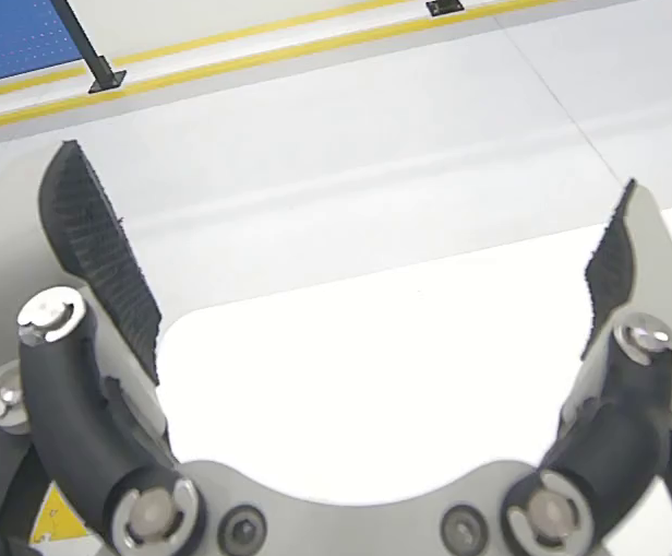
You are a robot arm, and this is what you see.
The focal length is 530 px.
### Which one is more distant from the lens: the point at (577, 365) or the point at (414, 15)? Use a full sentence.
Between the point at (577, 365) and the point at (414, 15), the one lying at greater depth is the point at (414, 15).

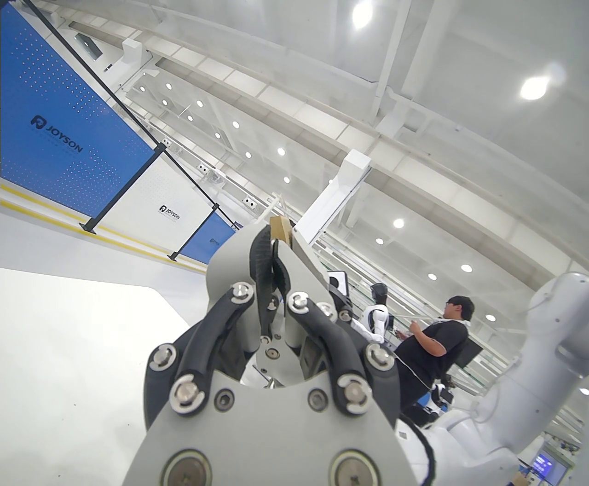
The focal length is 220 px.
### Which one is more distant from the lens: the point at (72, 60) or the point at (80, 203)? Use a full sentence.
Between the point at (72, 60) and the point at (80, 203), the one lying at greater depth is the point at (80, 203).

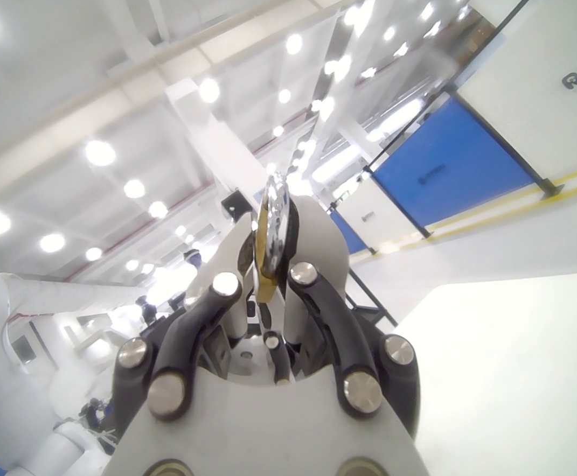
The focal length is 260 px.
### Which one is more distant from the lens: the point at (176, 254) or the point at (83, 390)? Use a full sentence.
Between the point at (176, 254) and the point at (83, 390), the one lying at greater depth is the point at (176, 254).

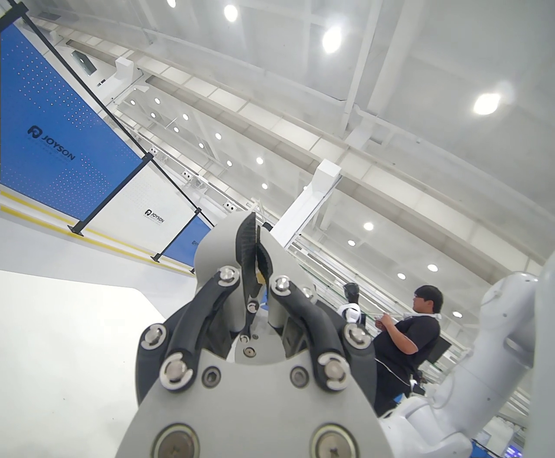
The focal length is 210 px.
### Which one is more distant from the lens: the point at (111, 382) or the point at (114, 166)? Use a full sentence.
Between the point at (111, 382) and the point at (114, 166), the one lying at greater depth is the point at (114, 166).

